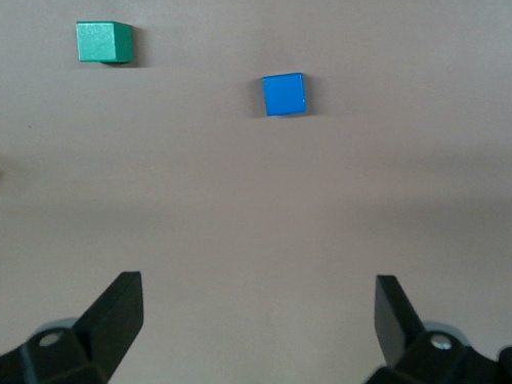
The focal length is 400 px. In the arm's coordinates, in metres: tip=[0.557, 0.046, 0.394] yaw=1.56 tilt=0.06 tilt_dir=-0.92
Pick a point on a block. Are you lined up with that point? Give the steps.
Block: pixel (103, 40)
Spot straight below the gripper: (291, 139)
Offset right in the picture ≈ -0.232 m
Offset up in the picture ≈ 0.136 m
Picture right, in the arm's axes = (cos(yaw), sin(yaw)) = (cos(1.56), sin(1.56)) = (0.011, 1.000)
Picture up, in the arm's axes = (-sin(yaw), cos(yaw)) = (-1.000, 0.011)
Move = offset right · picture right + offset up · picture up = -0.232 · (0.011, 1.000) + 0.136 · (-1.000, 0.011) = (-0.139, -0.231) m
Target = tip + move = (0.557, 0.046) + (-0.139, -0.231) = (0.418, -0.185) m
Distance to move = √((-0.139)² + (-0.231)²) = 0.270 m
Lined up (within 0.02 m)? 0.270 ≥ 0.02, so no
